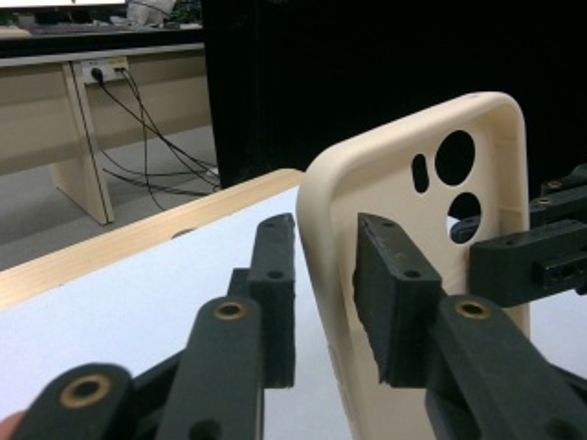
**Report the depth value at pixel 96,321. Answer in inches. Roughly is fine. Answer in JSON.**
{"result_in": 13}

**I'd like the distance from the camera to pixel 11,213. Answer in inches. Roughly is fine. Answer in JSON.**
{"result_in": 71}

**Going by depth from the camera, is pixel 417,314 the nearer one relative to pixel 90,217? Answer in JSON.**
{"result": true}

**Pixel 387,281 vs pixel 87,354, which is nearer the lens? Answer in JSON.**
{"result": "pixel 387,281"}

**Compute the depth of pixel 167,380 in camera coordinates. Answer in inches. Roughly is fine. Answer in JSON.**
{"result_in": 3}

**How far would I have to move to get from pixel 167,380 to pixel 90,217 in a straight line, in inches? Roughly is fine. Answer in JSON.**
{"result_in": 76}

